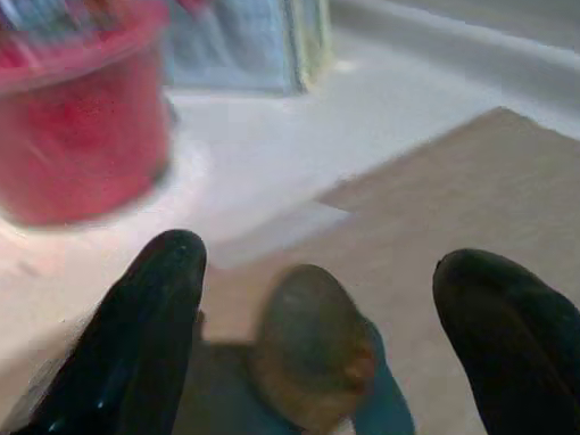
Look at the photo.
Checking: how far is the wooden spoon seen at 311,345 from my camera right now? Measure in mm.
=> 162mm.
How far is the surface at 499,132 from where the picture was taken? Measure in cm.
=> 26.4cm.
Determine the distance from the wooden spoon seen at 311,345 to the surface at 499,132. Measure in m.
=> 0.178m.
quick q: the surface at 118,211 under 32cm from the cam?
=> Yes.
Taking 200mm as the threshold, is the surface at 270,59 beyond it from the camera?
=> Yes.
